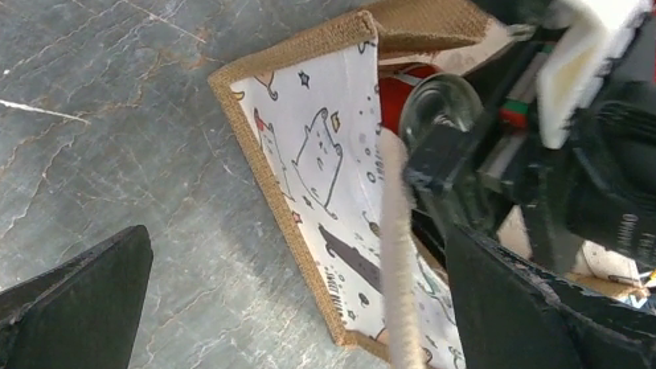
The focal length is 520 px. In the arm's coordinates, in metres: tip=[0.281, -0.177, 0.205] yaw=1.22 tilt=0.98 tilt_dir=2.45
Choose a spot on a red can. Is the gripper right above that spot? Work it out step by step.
Red can: at (396, 86)
Where the gripper would land: (161, 204)
Offset right in the picture ≈ 0.086 m
Offset up in the picture ≈ 0.059 m
Picture right, in the arm's axes = (cos(yaw), sin(yaw)) = (cos(1.22), sin(1.22)) = (0.344, 0.939)
Picture up, in the arm's axes = (-sin(yaw), cos(yaw)) = (-0.939, 0.344)
Move = offset right * picture right + offset up * picture up = 0.086 * (0.344, 0.939) + 0.059 * (-0.939, 0.344) = (-0.026, 0.101) m
Goal = tip + move = (0.281, -0.177) + (-0.026, 0.101) = (0.255, -0.076) m
Length of the move = sqrt((-0.026)^2 + 0.101^2) = 0.104 m
Lined up (within 0.02 m)? 0.104 >= 0.02, so no
